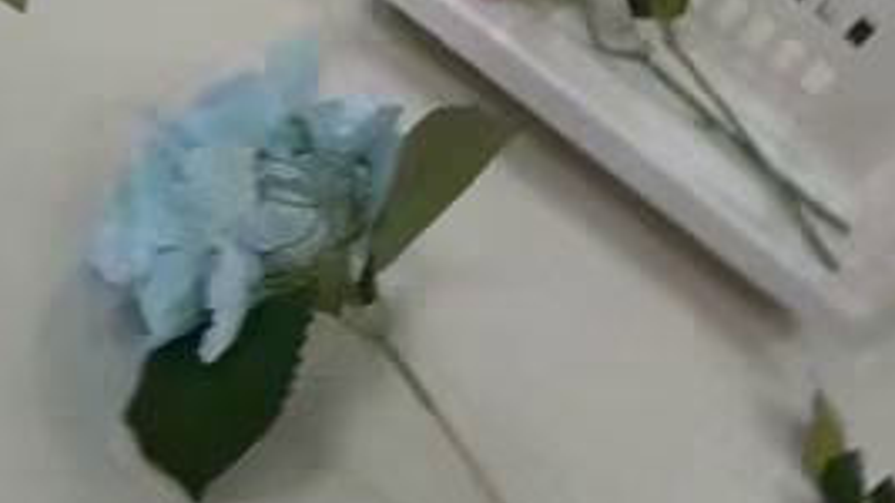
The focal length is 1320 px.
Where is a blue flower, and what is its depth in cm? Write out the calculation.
Pixel: (232, 199)
Opposite edges: (185, 109), (313, 273)
Span in the image = √((313 − 185)² + (273 − 109)²) = 208 px
Real span ≈ 7.8 cm
Depth = focal length × real span ÷ span in the image = 1320 × 7.8 ÷ 208 = 49.5 cm
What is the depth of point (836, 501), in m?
0.64
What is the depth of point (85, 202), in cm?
54.1
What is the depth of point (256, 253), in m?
0.47
